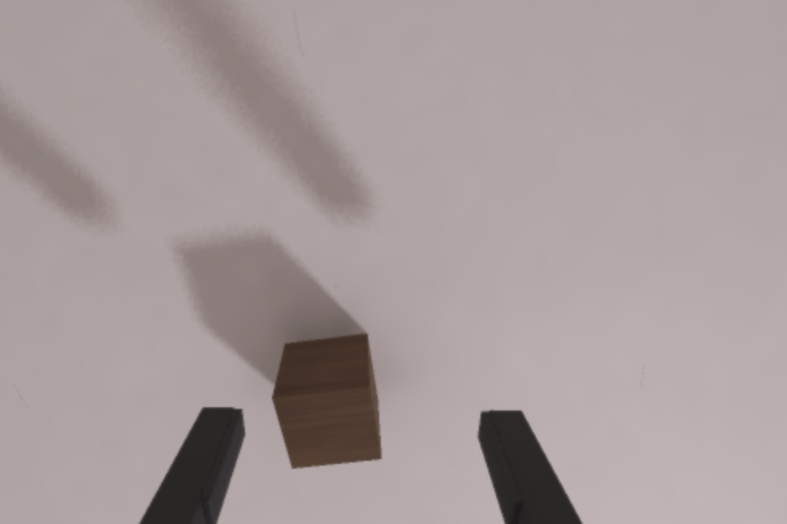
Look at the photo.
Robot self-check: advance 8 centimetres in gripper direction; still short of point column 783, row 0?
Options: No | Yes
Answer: No
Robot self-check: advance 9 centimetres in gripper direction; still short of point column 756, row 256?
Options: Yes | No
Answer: No
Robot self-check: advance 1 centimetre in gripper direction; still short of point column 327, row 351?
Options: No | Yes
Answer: Yes
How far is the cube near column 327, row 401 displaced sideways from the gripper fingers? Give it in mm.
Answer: left 11 millimetres
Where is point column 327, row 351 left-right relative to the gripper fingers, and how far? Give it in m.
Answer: left 0.012 metres
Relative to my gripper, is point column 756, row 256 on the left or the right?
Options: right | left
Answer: right
